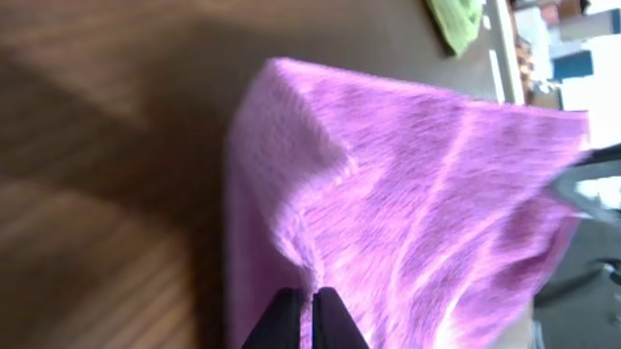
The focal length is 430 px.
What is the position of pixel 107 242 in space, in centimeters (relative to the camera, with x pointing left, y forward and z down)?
(4.9, 10.3, 1.7)

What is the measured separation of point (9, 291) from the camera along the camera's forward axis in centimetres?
8.4

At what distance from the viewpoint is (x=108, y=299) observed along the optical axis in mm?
102

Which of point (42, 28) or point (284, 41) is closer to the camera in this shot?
point (42, 28)

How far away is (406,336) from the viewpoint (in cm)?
19.3

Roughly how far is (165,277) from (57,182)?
0.04 meters

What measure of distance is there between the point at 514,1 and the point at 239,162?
1108 millimetres

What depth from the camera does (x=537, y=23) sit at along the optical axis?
3.341 feet

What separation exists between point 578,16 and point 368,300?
163.5cm

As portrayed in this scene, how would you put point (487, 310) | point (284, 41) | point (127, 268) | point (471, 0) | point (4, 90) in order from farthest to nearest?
point (471, 0)
point (487, 310)
point (284, 41)
point (127, 268)
point (4, 90)

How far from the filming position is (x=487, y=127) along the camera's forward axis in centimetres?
19.5

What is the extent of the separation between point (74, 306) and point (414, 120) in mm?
139

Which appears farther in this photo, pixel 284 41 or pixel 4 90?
pixel 284 41

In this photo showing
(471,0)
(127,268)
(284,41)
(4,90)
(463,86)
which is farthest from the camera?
(463,86)

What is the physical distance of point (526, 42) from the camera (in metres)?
1.01

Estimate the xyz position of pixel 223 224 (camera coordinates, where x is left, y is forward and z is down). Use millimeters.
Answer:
(28, 138, 16)

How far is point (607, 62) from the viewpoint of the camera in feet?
9.28

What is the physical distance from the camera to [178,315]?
0.12 metres

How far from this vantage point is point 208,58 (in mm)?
139

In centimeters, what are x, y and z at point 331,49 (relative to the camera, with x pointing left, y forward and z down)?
(-1.1, 21.5, -6.4)

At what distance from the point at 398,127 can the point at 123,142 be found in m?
0.11

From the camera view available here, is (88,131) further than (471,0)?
No

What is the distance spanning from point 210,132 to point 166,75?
0.90 inches
